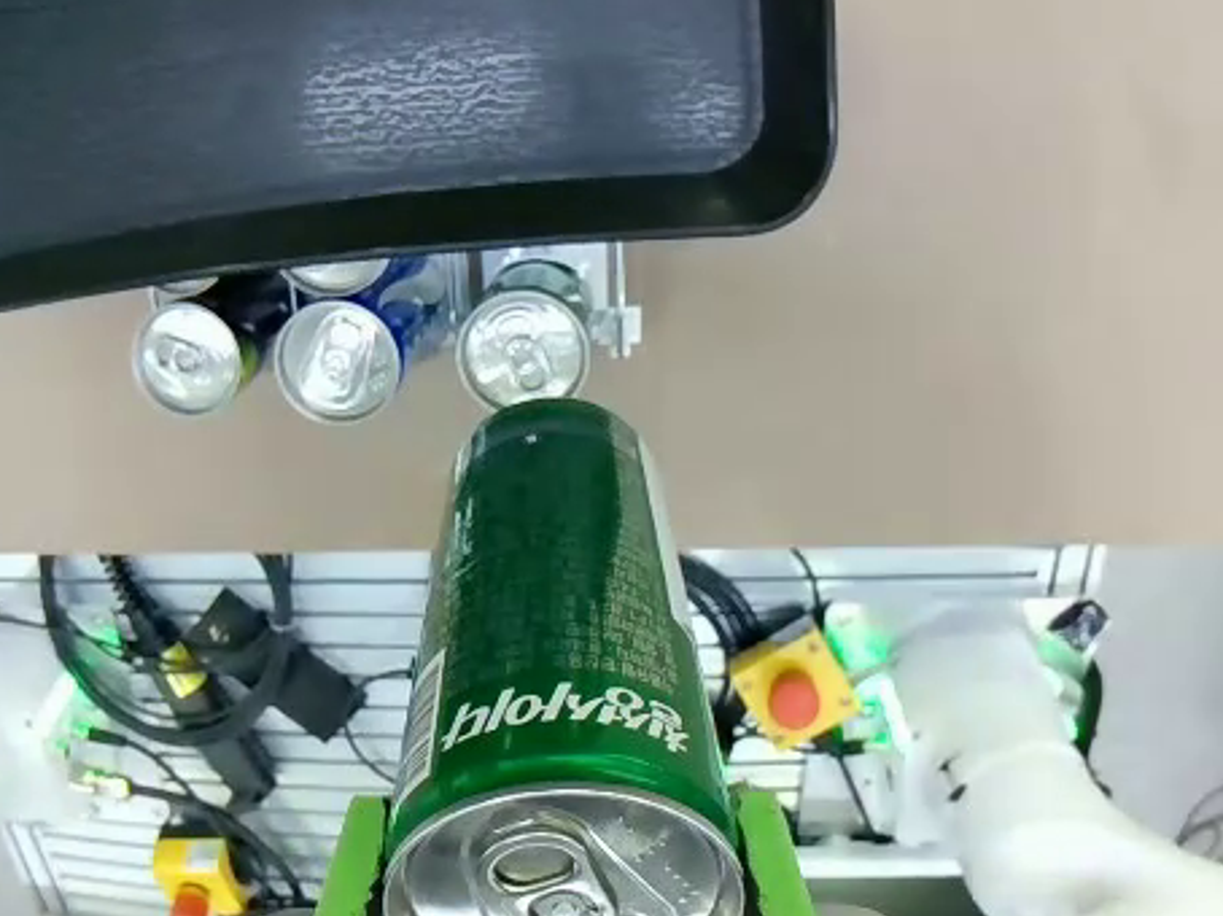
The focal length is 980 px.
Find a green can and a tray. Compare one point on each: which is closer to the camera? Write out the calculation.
Green can: at (564, 874), depth ≈ 11.5 cm
Tray: at (138, 74), depth ≈ 30.3 cm
Compare the depths: 11.5 < 30.3
Answer: green can
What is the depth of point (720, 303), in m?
0.508
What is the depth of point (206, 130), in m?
0.314
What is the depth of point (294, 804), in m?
0.846
